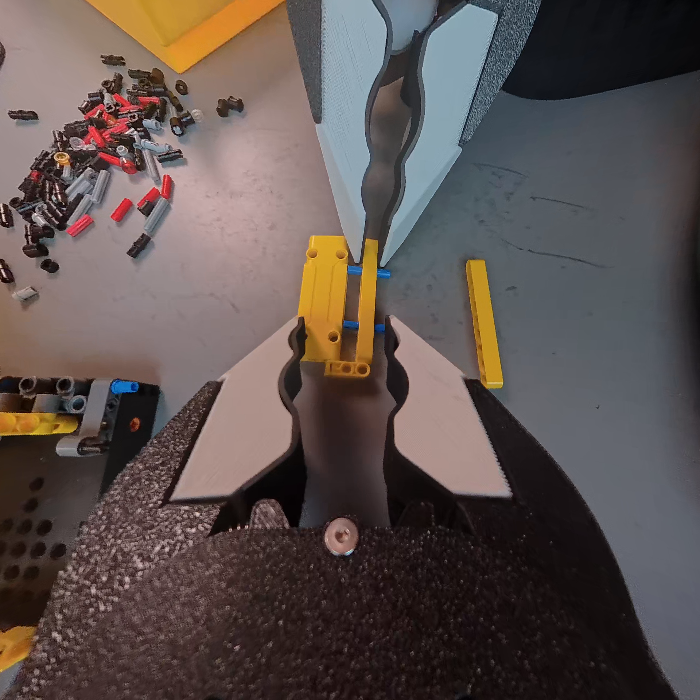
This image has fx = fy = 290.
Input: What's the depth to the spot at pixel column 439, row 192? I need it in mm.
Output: 182mm.
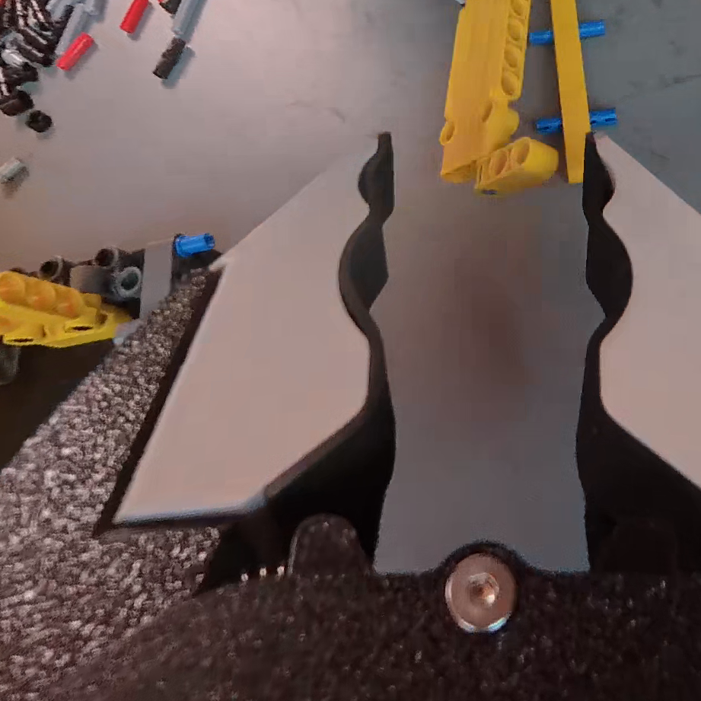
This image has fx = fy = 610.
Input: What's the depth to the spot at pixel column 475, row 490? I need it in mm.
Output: 166mm.
